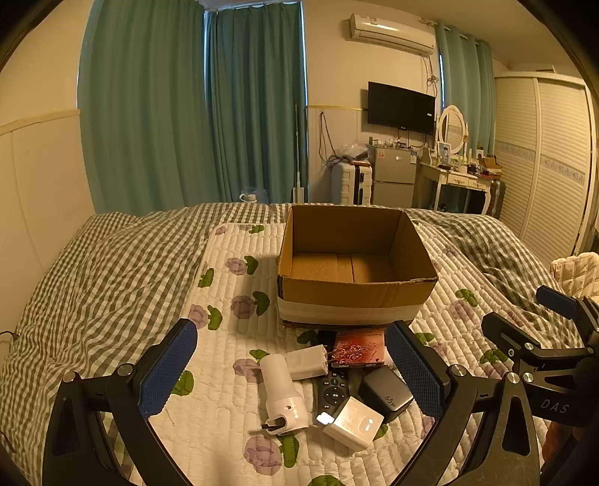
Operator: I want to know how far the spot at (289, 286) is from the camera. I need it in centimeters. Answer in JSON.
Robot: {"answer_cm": 27.5}
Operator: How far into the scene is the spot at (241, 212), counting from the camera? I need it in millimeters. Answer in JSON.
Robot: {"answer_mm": 616}
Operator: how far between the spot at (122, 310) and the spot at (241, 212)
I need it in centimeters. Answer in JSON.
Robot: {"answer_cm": 42.0}
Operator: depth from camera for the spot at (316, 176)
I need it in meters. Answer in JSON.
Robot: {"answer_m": 2.148}
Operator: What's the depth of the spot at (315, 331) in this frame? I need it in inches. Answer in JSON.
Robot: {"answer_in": 13.3}
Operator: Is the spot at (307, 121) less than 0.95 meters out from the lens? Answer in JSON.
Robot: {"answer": false}
